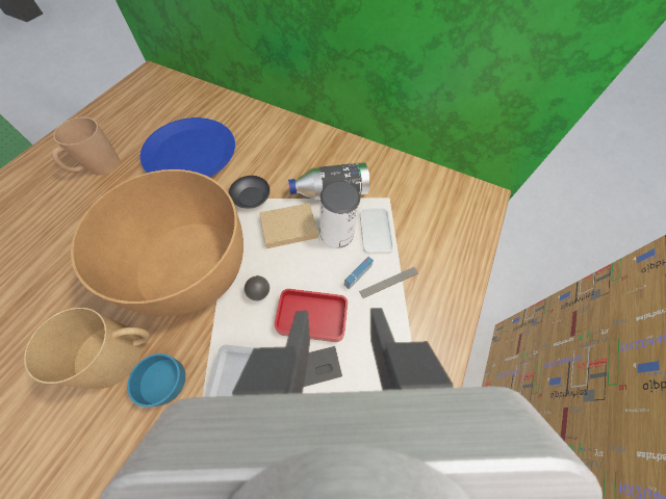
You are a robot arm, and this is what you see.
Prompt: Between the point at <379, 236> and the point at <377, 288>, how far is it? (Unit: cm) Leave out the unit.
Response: 11

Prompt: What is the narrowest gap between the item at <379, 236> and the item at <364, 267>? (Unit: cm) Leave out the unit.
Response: 2

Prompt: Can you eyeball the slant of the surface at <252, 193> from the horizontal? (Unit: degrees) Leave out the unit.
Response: 0

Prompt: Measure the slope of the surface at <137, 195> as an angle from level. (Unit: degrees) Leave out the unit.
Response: 86

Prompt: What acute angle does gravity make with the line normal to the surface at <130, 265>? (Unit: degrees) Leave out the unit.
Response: 67

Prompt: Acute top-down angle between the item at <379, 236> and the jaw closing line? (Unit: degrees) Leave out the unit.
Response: 89

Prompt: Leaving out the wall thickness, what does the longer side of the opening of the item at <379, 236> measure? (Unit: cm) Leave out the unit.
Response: 9

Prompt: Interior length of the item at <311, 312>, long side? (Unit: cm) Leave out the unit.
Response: 11

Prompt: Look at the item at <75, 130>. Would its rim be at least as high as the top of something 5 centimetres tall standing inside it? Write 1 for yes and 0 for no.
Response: 1

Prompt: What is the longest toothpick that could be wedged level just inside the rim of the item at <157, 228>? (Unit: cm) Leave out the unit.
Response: 22

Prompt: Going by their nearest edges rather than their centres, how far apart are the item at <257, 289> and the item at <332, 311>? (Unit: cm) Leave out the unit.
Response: 2

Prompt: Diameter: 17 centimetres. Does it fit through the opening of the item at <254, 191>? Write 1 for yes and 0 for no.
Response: 0

